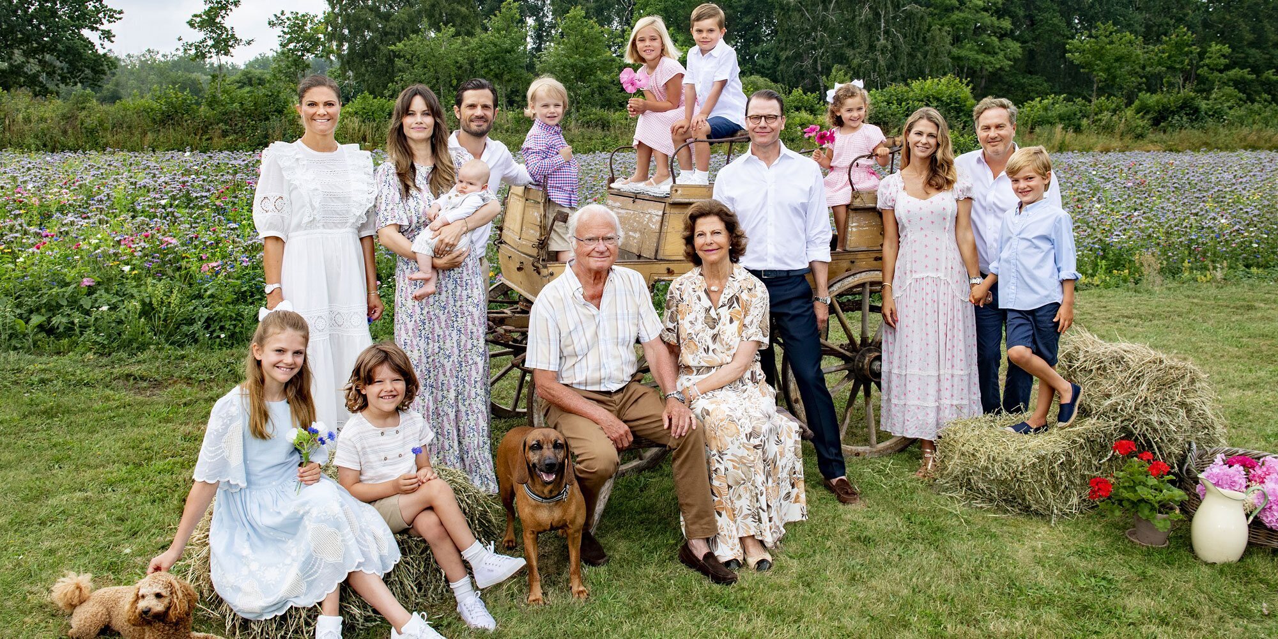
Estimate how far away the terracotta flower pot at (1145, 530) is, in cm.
391.2
